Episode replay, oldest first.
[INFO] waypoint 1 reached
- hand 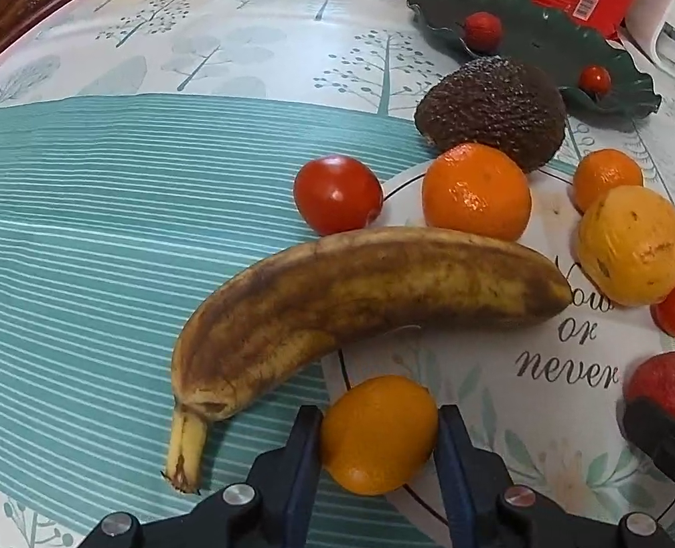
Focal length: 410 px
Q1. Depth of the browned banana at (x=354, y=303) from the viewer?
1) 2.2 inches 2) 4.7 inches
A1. 2)

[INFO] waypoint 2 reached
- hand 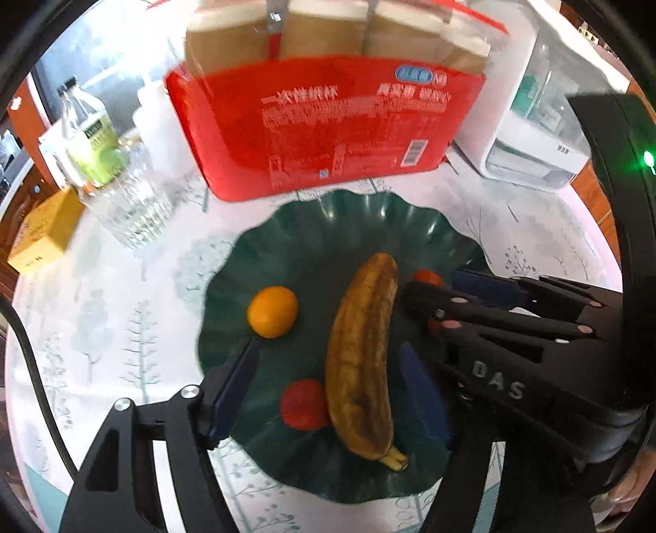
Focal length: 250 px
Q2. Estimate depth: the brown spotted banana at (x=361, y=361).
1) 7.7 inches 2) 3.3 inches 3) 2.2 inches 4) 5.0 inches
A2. 4)

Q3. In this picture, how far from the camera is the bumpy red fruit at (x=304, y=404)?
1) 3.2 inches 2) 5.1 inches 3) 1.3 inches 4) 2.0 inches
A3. 2)

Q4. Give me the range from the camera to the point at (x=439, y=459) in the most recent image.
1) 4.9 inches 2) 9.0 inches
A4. 1)

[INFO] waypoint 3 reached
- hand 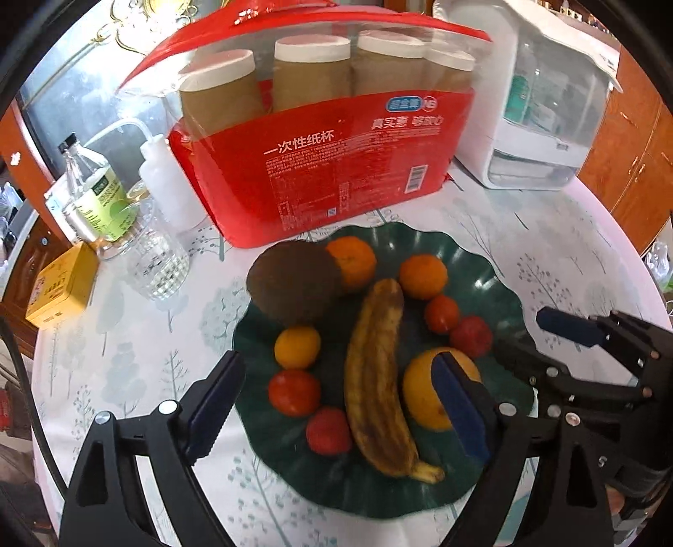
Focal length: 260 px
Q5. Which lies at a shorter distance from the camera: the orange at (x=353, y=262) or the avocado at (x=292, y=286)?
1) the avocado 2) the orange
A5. 1)

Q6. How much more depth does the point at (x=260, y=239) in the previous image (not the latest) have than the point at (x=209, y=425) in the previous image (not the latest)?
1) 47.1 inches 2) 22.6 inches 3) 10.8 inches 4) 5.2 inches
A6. 4)

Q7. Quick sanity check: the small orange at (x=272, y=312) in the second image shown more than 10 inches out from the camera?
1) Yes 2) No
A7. 2)

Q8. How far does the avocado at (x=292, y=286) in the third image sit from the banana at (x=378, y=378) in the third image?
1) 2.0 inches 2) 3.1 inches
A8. 2)

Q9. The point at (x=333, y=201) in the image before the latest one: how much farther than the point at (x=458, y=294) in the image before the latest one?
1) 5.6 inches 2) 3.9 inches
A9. 2)

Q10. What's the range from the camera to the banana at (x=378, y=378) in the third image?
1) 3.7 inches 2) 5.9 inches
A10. 2)

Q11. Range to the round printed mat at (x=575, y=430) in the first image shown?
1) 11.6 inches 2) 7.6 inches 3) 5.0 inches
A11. 3)

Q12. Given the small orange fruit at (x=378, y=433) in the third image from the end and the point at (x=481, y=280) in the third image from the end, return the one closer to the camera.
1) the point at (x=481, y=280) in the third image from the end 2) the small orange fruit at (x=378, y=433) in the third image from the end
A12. 2)

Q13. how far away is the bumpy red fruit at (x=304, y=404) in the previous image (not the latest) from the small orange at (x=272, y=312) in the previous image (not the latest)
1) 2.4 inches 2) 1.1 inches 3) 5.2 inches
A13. 1)

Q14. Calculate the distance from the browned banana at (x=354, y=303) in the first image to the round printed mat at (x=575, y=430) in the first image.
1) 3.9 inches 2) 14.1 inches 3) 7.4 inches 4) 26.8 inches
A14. 1)

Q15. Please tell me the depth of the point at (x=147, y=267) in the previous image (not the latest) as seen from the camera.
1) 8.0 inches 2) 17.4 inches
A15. 1)

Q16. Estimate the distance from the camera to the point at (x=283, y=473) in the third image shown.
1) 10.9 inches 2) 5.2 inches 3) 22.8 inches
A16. 2)

